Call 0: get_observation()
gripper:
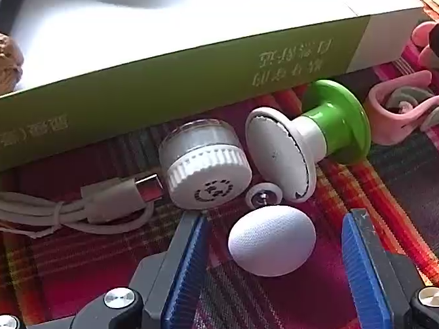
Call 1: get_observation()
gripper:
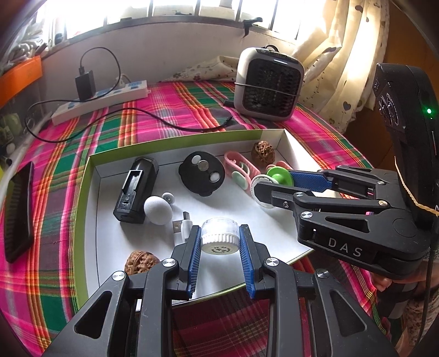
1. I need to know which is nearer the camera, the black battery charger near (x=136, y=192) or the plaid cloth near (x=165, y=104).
The black battery charger
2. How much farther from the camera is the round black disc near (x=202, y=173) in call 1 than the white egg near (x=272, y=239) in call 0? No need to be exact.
50 millimeters
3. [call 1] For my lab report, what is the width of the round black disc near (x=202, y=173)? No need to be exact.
Approximately 45 millimeters
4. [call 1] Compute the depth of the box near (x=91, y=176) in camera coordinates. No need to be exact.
Approximately 133 millimeters
